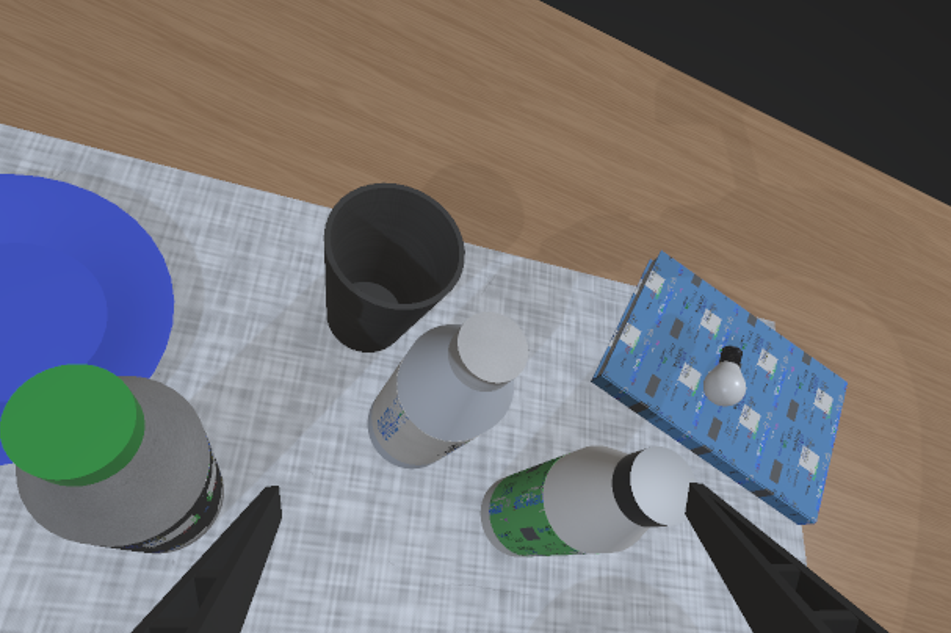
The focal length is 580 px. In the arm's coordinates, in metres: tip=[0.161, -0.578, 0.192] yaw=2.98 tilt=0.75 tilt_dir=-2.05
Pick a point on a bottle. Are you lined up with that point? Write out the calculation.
Bottle: pixel (447, 390)
Spot straight below the gripper: (349, 541)
Gap right in the image ~ 0.021 m
Gap up in the image ~ 0.055 m
Image right, in the arm's axes = (cos(yaw), sin(yaw)) = (cos(2.98), sin(2.98)) = (-0.987, 0.161)
Image up, in the arm's axes = (-sin(yaw), cos(yaw)) = (-0.161, -0.987)
Move = gap right * image right + gap up * image up = 0.021 * (-0.987, 0.161) + 0.055 * (-0.161, -0.987) = (-0.030, -0.051) m
New position = tip + move = (0.161, -0.578) + (-0.030, -0.051) = (0.131, -0.629) m
Distance to move = sqrt((-0.030)**2 + (-0.051)**2) = 0.059 m
Lined up (within 0.02 m)? 0.059 >= 0.02, so no
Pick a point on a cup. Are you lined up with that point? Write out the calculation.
Cup: pixel (387, 264)
Spot straight below the gripper: (349, 541)
Gap right in the image ~ 0.010 m
Gap up in the image ~ 0.160 m
Image right, in the arm's axes = (cos(yaw), sin(yaw)) = (cos(2.98), sin(2.98)) = (-0.987, 0.161)
Image up, in the arm's axes = (-sin(yaw), cos(yaw)) = (-0.161, -0.987)
Move = gap right * image right + gap up * image up = 0.010 * (-0.987, 0.161) + 0.160 * (-0.161, -0.987) = (-0.036, -0.156) m
New position = tip + move = (0.161, -0.578) + (-0.036, -0.156) = (0.125, -0.734) m
Distance to move = sqrt((-0.036)**2 + (-0.156)**2) = 0.160 m
Lined up (within 0.02 m)? 0.160 >= 0.02, so no
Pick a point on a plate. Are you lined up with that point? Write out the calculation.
Plate: pixel (41, 298)
Spot straight below the gripper: (349, 541)
Gap right in the image ~ -0.173 m
Gap up in the image ~ 0.123 m
Image right, in the arm's axes = (cos(yaw), sin(yaw)) = (cos(2.98), sin(2.98)) = (-0.987, 0.161)
Image up, in the arm's axes = (-sin(yaw), cos(yaw)) = (-0.161, -0.987)
Move = gap right * image right + gap up * image up = -0.173 * (-0.987, 0.161) + 0.123 * (-0.161, -0.987) = (0.151, -0.149) m
New position = tip + move = (0.161, -0.578) + (0.151, -0.149) = (0.312, -0.727) m
Distance to move = sqrt(0.151**2 + (-0.149)**2) = 0.212 m
Lined up (within 0.02 m)? 0.212 >= 0.02, so no
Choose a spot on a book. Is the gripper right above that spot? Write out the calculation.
Book: pixel (746, 434)
Spot straight below the gripper: (349, 541)
Gap right in the image ~ 0.271 m
Gap up in the image ~ 0.072 m
Image right, in the arm's axes = (cos(yaw), sin(yaw)) = (cos(2.98), sin(2.98)) = (-0.987, 0.161)
Image up, in the arm's axes = (-sin(yaw), cos(yaw)) = (-0.161, -0.987)
Move = gap right * image right + gap up * image up = 0.271 * (-0.987, 0.161) + 0.072 * (-0.161, -0.987) = (-0.279, -0.027) m
New position = tip + move = (0.161, -0.578) + (-0.279, -0.027) = (-0.118, -0.605) m
Distance to move = sqrt((-0.279)**2 + (-0.027)**2) = 0.280 m
Lined up (within 0.02 m)? 0.280 >= 0.02, so no
